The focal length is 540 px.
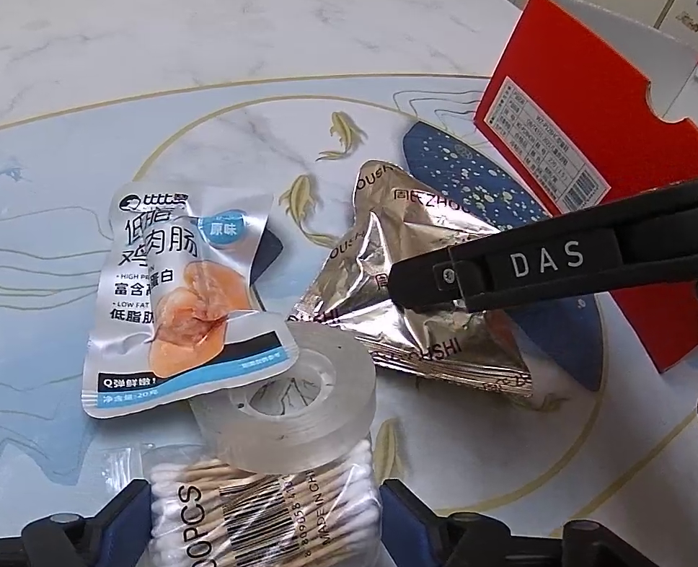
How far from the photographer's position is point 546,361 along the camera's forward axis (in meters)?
0.245

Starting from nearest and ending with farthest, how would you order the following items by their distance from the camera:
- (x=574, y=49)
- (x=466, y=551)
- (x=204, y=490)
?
(x=466, y=551)
(x=204, y=490)
(x=574, y=49)

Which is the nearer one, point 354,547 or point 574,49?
point 354,547

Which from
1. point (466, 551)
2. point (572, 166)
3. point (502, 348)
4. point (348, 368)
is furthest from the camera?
point (572, 166)

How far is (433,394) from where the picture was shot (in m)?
0.212

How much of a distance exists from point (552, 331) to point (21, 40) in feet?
1.245

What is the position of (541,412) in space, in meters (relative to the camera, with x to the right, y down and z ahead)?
(0.088, 0.054, 0.225)

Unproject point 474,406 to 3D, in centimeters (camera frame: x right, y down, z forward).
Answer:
(5.3, 4.9, 21.5)

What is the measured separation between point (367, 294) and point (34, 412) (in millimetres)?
130

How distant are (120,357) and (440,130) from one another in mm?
256

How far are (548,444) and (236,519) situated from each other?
0.145 metres

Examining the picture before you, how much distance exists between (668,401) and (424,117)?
23.2cm

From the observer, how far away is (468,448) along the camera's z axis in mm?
202

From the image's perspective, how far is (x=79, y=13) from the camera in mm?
334

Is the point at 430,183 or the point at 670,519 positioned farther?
the point at 430,183

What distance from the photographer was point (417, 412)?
20.4 cm

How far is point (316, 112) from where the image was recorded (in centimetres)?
31.5

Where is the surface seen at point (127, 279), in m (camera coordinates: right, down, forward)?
(-0.083, -0.003, 0.192)

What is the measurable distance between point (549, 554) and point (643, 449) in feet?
0.618

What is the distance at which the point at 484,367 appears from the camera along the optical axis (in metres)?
0.199

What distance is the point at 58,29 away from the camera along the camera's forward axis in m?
0.313

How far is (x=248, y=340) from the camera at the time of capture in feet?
0.574
